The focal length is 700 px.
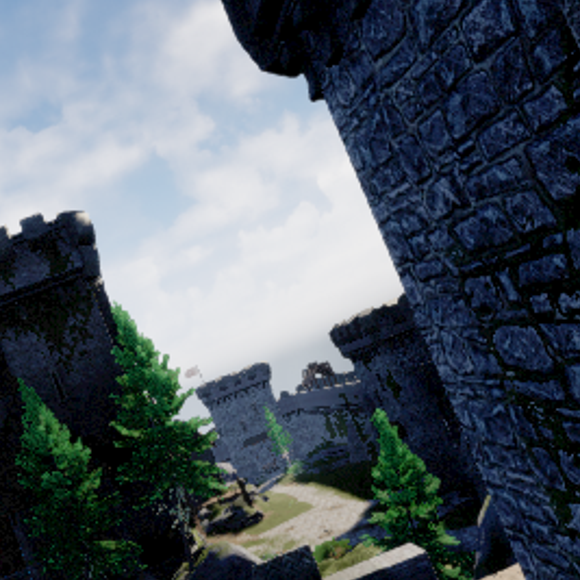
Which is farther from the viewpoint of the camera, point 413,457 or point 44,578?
point 413,457

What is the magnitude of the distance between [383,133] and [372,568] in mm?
10225

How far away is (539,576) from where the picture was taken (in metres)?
8.90

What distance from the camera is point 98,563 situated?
1205 inches

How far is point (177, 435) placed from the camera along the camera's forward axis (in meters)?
32.3

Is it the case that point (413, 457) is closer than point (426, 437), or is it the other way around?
point (413, 457)

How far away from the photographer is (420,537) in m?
34.3

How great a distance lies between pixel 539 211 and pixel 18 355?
35.3 meters

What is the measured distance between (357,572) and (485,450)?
295 inches

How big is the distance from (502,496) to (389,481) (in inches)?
1054

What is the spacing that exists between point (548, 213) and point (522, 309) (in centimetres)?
118

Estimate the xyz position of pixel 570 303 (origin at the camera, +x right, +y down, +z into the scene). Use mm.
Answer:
(2368, 166, 6663)

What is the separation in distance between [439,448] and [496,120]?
60.3 metres

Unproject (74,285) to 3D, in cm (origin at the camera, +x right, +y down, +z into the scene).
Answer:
(-1244, -16, 3842)

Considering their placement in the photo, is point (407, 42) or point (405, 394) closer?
point (407, 42)

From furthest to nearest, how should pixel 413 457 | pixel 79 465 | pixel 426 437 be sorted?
1. pixel 426 437
2. pixel 413 457
3. pixel 79 465

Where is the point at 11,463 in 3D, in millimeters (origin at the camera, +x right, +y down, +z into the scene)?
(-14675, 9197, 33926)

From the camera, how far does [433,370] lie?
6439cm

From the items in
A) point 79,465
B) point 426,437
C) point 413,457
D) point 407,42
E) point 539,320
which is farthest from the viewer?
point 426,437

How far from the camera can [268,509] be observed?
253ft

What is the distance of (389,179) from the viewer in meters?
9.01

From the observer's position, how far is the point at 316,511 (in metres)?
70.5

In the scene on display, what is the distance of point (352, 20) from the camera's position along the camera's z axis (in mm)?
8252
